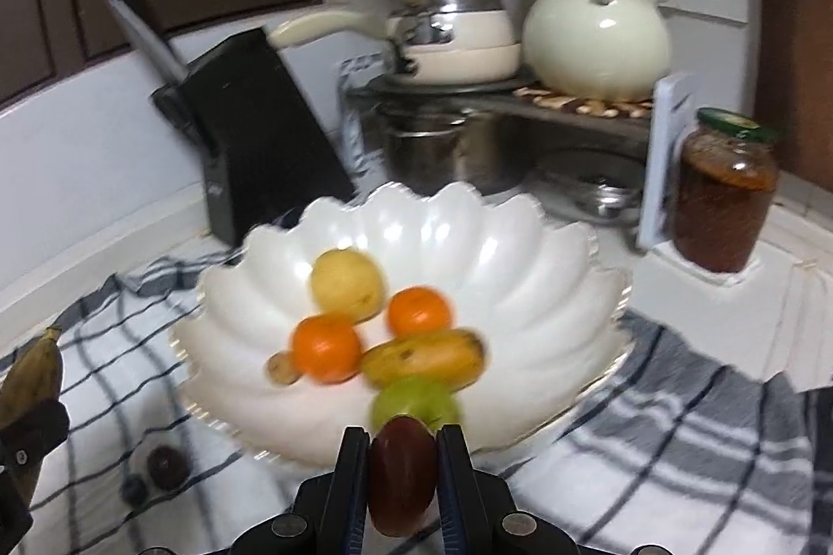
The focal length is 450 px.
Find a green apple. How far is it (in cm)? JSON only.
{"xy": [416, 397], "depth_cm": 21.9}
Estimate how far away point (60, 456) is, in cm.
26.7
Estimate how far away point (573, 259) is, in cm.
30.6
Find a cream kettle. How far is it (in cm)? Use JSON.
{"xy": [595, 35], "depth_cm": 33.0}
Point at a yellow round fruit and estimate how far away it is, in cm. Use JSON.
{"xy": [347, 285], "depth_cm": 31.1}
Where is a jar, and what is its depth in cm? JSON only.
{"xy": [728, 170], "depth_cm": 29.8}
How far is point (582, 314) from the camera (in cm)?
28.1
